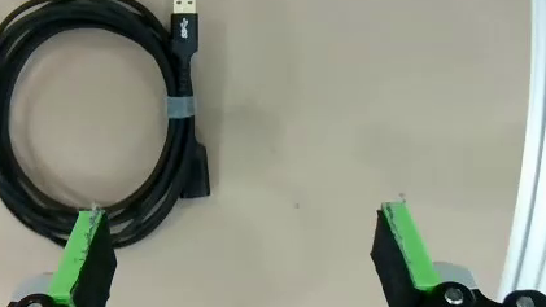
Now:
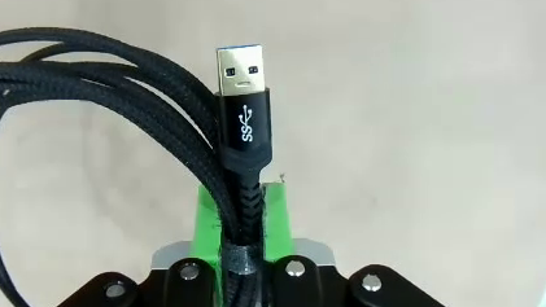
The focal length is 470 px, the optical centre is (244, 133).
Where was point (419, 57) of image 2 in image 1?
[329, 68]
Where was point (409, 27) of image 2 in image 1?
[318, 41]
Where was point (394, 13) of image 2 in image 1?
[304, 29]
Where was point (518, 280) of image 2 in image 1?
hidden
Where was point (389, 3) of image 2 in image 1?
[299, 20]
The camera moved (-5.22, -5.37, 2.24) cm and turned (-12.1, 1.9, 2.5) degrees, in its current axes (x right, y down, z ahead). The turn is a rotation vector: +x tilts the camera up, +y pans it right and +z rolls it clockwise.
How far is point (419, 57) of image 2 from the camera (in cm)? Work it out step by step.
In image 1: (329, 68)
Lens distortion: too large to triangulate
Depth by eye ≈ 22.4 cm
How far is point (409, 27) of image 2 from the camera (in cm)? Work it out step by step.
In image 1: (318, 41)
Lens distortion: too large to triangulate
Depth by eye ≈ 22.0 cm
